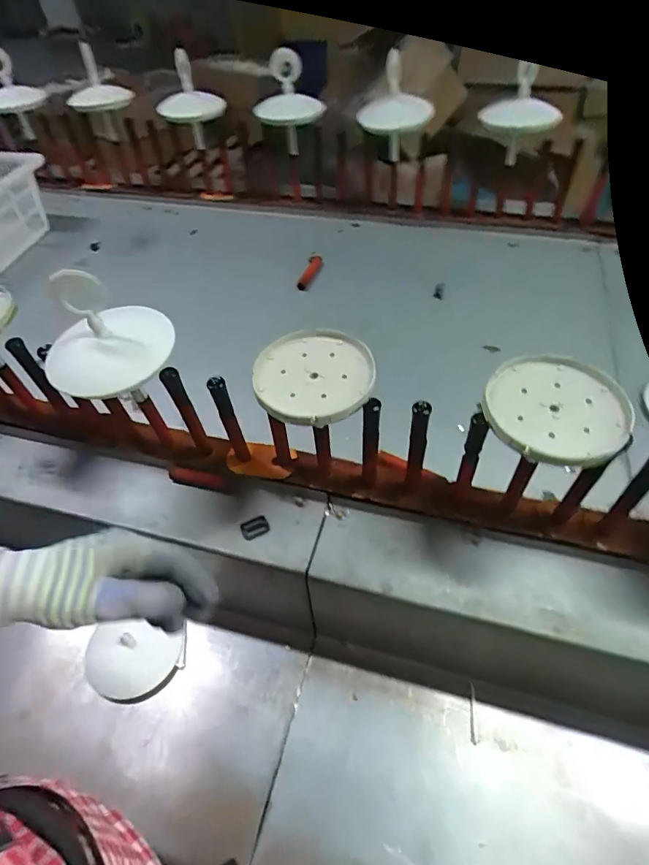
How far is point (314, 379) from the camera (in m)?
0.424
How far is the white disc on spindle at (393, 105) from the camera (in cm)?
78.2
